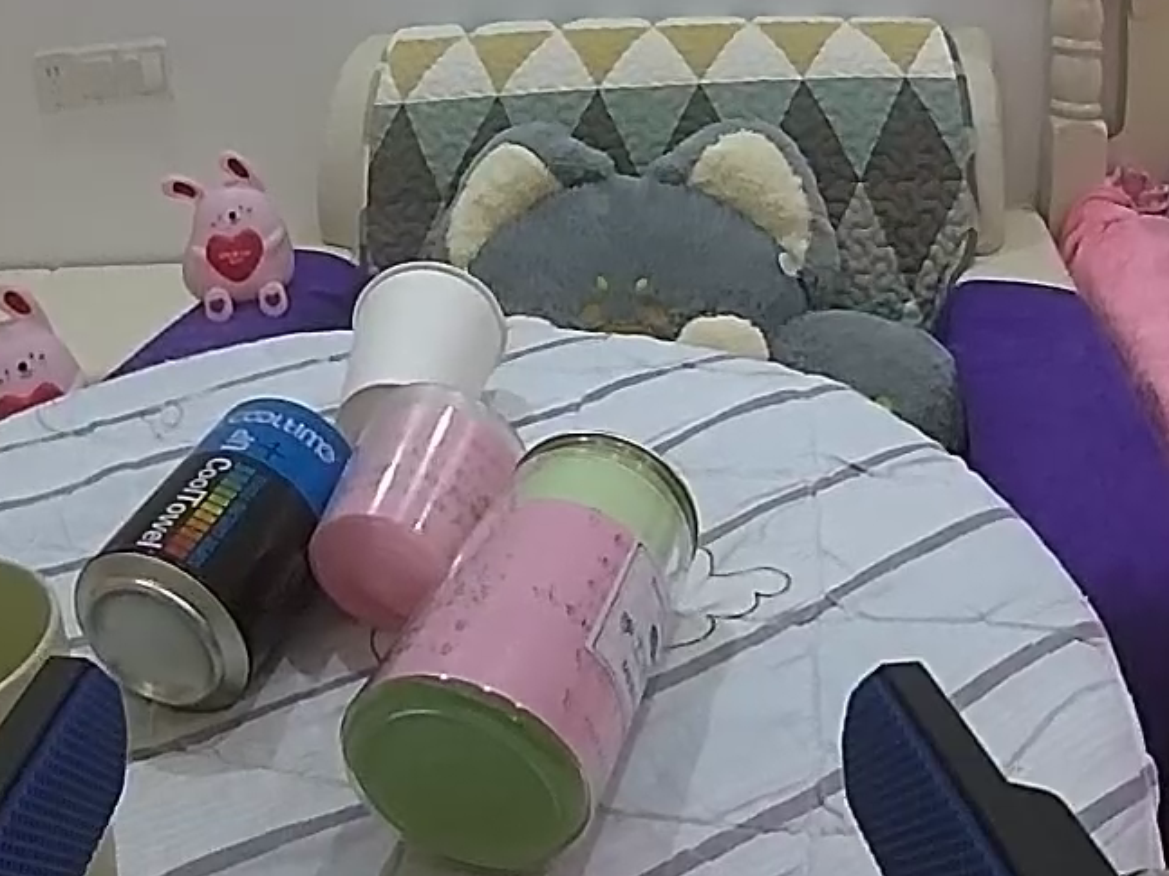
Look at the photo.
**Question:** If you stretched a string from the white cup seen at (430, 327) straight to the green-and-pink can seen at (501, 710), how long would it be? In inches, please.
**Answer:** 9.8 in

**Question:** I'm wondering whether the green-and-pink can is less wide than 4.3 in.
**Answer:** Yep

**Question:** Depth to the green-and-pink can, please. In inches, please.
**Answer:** 9.6 in

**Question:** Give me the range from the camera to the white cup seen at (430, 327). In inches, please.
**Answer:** 18.6 in

